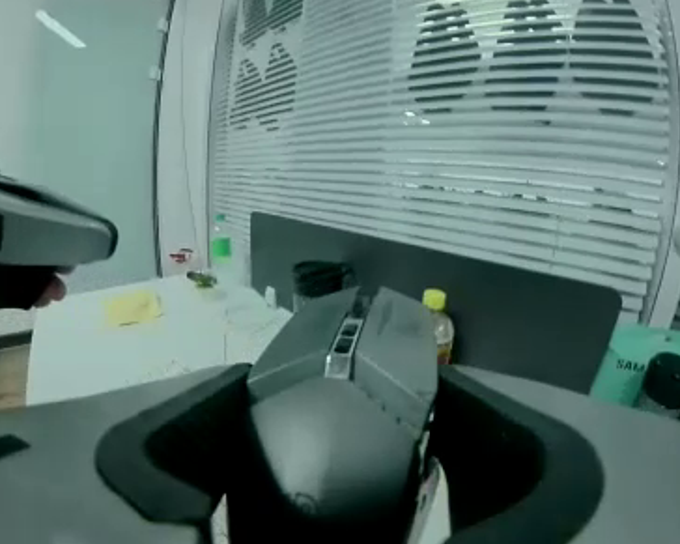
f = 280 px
[request] Tell me the distance from the camera to the surface at (570, 85).
[reply] 11.2in
[request] What's the 3D distance the mouse located at (333, 457) to the surface at (449, 60)?
[reply] 22.5in
[request] Between the surface at (277, 359) and the surface at (604, 288), which is nearer the lens?
[reply] The surface at (277, 359)
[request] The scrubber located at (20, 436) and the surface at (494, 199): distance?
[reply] No scrubber visible
